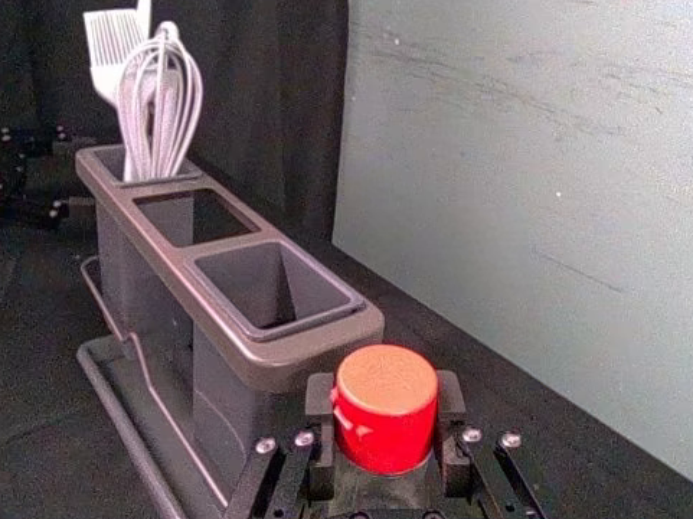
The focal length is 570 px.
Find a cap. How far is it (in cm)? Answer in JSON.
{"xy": [386, 407], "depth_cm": 13.3}
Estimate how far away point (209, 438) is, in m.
0.257
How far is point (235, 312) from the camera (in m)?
0.209
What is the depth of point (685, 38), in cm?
58.7
